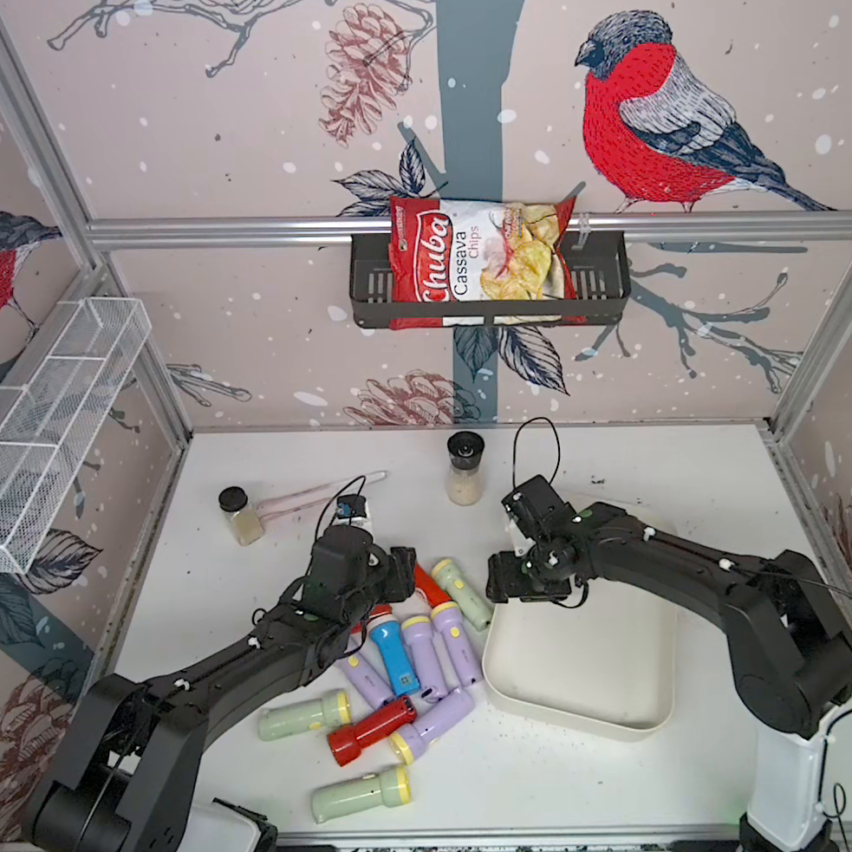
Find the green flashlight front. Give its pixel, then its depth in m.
(392, 784), 0.781 m
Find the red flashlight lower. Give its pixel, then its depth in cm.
(346, 744), 81.7 cm
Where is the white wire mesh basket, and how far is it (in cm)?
(52, 405), 83.6 cm
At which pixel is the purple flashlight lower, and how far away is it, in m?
(433, 721), 0.839 m
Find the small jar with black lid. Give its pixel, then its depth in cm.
(246, 522), 101.9 cm
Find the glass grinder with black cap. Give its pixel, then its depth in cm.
(464, 448), 104.9 cm
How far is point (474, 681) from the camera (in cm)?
88.8
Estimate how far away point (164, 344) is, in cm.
112.4
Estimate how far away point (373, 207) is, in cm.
95.8
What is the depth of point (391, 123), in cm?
86.7
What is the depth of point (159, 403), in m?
1.20
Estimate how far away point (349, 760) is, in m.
0.82
